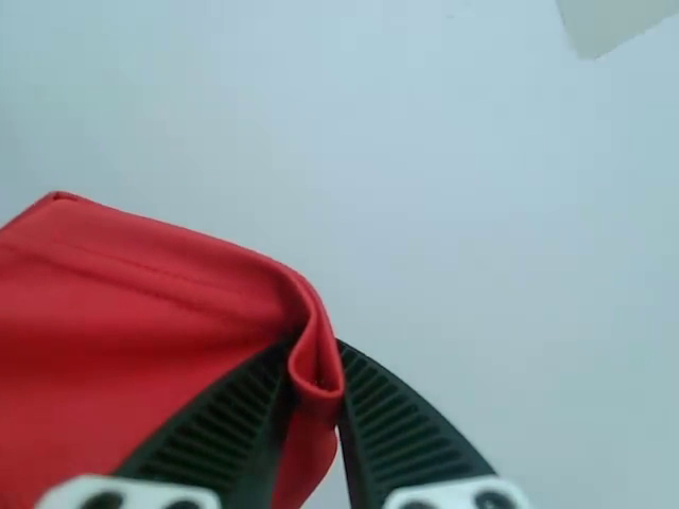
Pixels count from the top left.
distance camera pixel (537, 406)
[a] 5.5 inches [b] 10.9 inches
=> [b]
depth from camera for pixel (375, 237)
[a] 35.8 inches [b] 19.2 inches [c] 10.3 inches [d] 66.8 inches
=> [c]
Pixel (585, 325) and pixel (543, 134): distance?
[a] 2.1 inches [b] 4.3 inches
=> [b]
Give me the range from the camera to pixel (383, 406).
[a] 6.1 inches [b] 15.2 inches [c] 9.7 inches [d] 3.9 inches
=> [d]
